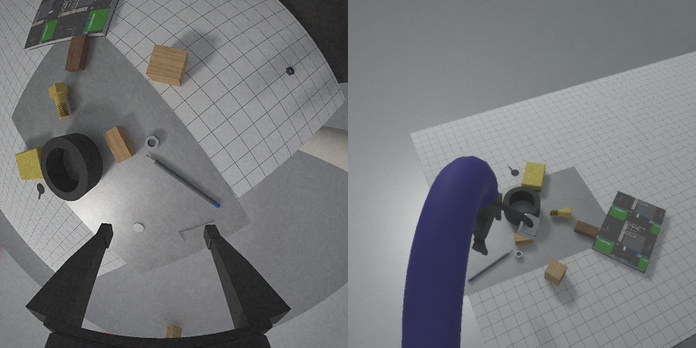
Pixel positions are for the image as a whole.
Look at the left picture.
Query: What's the distance to the cube located at (167, 64) from the camera position? Give it in cm. Round it. Number only.
Result: 17
Query: Estimate the camera's range to the coin located at (138, 227). Give it in cm. Round it. Number only.
Result: 30
Query: Does the bolt located at (59, 98) sit beyond the 40cm mark from the camera?
Result: no
Query: What's the depth of the block located at (119, 144) in this frame? Give it in cm. Round it. Number only.
Result: 23
Query: I need the actual distance from the bolt located at (59, 98) to the block located at (119, 144), not the on-screen one. Give it in cm. Round it. Number only.
Result: 13
